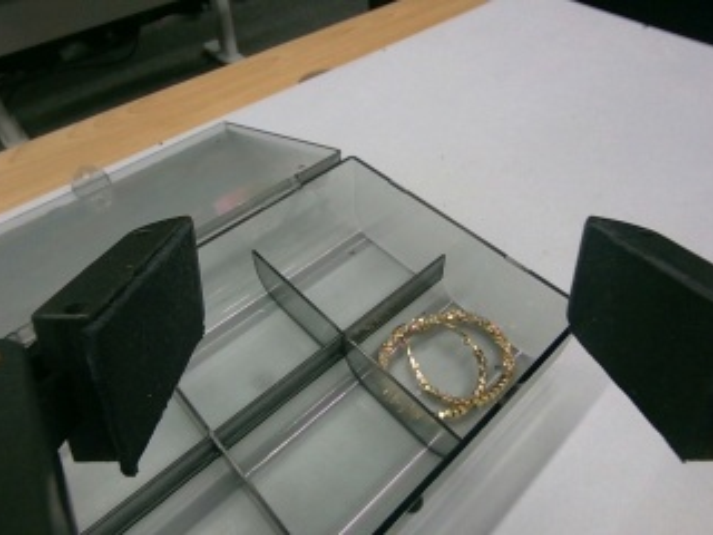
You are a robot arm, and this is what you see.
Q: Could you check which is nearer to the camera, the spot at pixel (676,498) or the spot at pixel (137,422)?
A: The spot at pixel (137,422).
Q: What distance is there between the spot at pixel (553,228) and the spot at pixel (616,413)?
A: 4.2 inches.
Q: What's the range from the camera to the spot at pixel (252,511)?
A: 6.6 inches.
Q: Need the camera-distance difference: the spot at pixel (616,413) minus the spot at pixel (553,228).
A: -2.7 inches.
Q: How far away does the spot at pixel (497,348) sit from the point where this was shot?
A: 8.3 inches.
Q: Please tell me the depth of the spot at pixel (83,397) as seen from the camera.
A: 2.7 inches.
